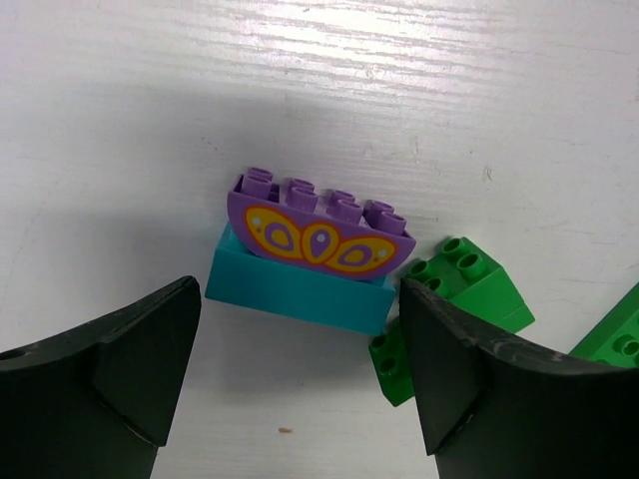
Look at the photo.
From the end effector fingertips to the teal lego at pixel <247, 279> it is 25 mm.
